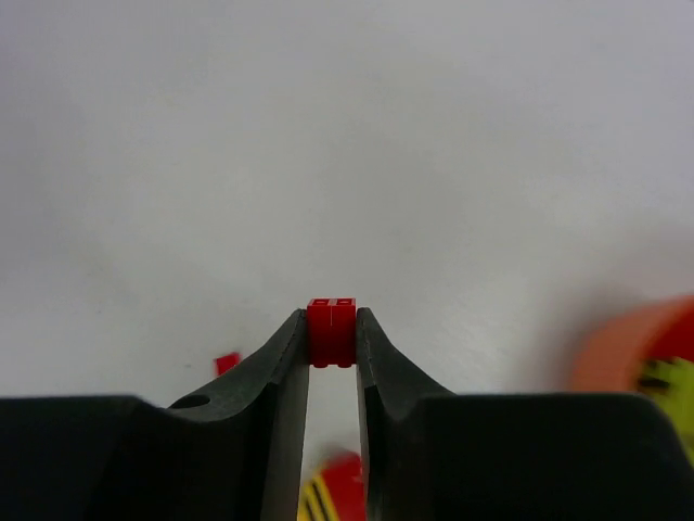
Between pixel (52,215) and pixel (345,366), the one that lies farther from the camera is pixel (52,215).
The depth of pixel (607,122) is three hundred thirty-two millimetres.
Weighing pixel (184,70) against pixel (182,411) for camera distance, the nearer is pixel (182,411).
The direct distance between pixel (348,231) and pixel (607,122) works out to two hundred twenty-one millimetres.
Looking through the camera, pixel (348,231) is about three hundred twenty-nine millimetres away.
